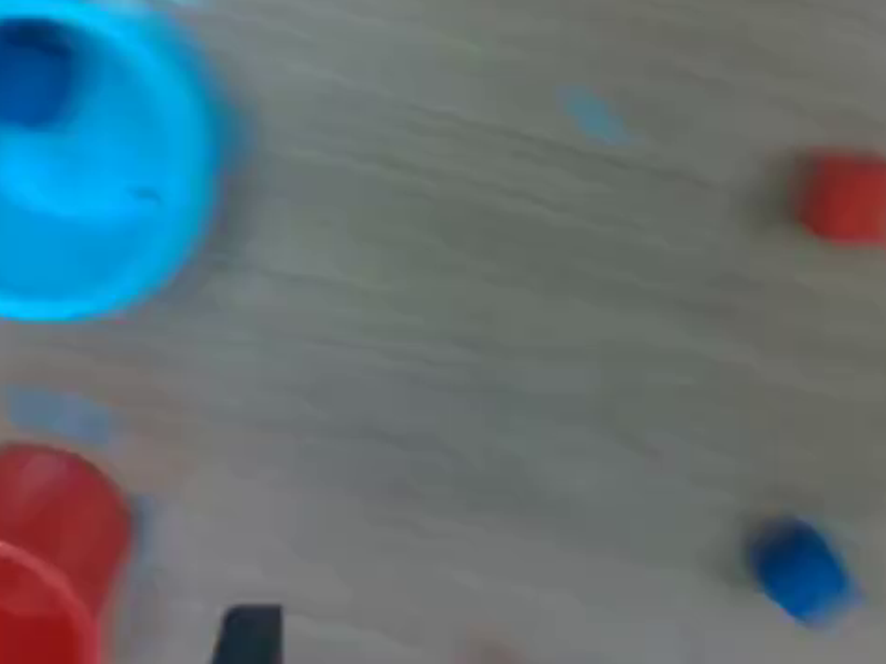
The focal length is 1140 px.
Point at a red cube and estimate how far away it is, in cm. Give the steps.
Pixel: (855, 202)
Edges: (847, 243), (864, 153)
Apparent size = √((864 - 847)² + (243 - 153)²) = 92 px
True size ≈ 3.2 cm
Distance from the camera = focal length · true size / apparent size = 1140 · 3.2 / 92 = 39.7 cm
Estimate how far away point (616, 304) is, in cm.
42.2
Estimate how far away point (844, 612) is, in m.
0.470
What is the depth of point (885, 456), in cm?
44.2
